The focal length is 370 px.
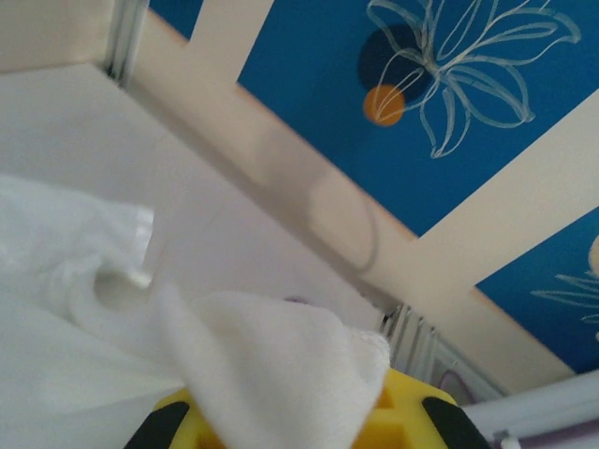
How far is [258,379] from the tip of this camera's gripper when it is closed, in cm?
2.3

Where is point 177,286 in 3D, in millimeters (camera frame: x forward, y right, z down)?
(475, -159, 81)

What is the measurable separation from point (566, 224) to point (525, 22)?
27.5 cm

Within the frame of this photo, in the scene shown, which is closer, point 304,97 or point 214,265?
point 214,265

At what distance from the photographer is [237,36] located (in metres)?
0.594

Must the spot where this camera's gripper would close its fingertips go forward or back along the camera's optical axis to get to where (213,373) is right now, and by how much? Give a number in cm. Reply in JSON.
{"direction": "back", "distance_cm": 1.9}

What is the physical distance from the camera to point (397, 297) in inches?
27.53

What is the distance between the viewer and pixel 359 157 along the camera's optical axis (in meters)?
0.600

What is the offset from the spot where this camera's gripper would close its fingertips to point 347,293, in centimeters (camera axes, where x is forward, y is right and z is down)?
(54.6, 8.1, 8.5)

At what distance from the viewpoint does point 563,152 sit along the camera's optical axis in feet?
1.554

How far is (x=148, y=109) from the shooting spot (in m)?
0.678

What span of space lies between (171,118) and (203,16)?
0.196m

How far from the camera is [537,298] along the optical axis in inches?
22.83

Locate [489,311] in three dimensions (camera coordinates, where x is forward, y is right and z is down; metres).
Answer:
(0.627, 0.326, 0.151)

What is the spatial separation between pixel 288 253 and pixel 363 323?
0.172m

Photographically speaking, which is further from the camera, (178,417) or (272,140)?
(272,140)

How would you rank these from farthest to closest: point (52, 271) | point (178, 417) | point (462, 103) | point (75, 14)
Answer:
1. point (75, 14)
2. point (462, 103)
3. point (52, 271)
4. point (178, 417)

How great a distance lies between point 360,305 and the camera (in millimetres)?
637

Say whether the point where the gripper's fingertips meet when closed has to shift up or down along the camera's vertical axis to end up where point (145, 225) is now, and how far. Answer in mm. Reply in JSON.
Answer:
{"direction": "up", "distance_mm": 32}

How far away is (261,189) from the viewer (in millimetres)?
716

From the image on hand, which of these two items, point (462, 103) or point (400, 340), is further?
point (400, 340)

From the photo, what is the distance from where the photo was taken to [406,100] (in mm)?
528

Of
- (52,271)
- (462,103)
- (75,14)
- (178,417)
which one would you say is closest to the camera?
(178,417)

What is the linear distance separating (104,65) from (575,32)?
2.441ft

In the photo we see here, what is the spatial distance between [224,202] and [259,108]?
17.4 centimetres

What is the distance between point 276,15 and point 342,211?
13.10 inches

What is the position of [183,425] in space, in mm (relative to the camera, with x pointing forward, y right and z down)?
(60, -19, 33)
